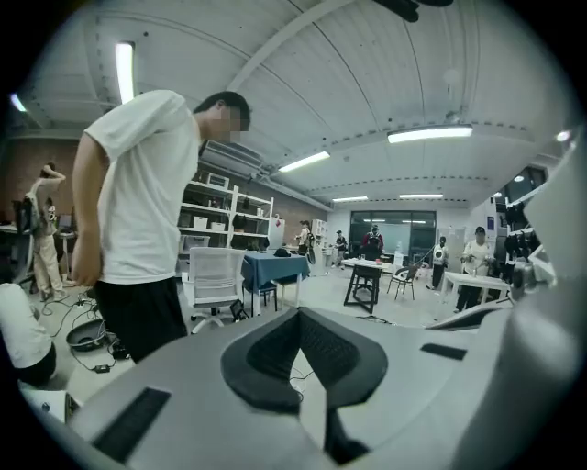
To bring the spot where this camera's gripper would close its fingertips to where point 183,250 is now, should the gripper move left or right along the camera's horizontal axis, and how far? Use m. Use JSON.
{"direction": "left", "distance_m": 1.932}

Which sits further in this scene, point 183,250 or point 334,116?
point 183,250

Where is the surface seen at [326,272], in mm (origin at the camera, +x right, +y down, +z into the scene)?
(990, 1130, 4363)

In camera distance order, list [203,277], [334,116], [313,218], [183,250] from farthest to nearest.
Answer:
[313,218], [183,250], [334,116], [203,277]

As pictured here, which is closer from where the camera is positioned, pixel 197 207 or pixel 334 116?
pixel 334 116

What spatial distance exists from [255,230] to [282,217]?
42.72 inches

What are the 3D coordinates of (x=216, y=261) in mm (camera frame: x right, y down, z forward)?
(-651, 196, 1045)

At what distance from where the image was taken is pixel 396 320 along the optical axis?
1506 millimetres

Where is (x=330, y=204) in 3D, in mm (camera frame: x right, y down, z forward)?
(1488, -1416, 5678)

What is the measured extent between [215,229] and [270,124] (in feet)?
7.041

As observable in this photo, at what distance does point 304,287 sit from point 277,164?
3029mm

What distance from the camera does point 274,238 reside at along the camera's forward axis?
348.6 cm

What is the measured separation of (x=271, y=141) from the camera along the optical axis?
2.361 m

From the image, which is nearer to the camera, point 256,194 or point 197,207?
point 197,207

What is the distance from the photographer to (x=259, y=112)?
5.286 feet

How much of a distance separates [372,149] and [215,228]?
3.378 m

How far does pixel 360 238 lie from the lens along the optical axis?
5018mm

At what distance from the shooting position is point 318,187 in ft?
15.014

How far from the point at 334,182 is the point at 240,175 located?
2.673 m

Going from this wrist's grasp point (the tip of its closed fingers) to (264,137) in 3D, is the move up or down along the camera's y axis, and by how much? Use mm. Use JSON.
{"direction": "up", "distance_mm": 1941}

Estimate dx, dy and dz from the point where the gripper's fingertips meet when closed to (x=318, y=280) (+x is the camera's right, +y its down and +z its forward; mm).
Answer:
(583, 1046, 3309)

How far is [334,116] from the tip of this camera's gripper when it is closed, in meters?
2.394

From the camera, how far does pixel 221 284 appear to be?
110.0cm

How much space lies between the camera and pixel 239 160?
8.306ft

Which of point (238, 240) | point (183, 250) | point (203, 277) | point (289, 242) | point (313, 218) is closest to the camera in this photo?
point (203, 277)

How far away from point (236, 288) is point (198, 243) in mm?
1525

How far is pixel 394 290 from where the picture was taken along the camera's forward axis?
2.735 metres
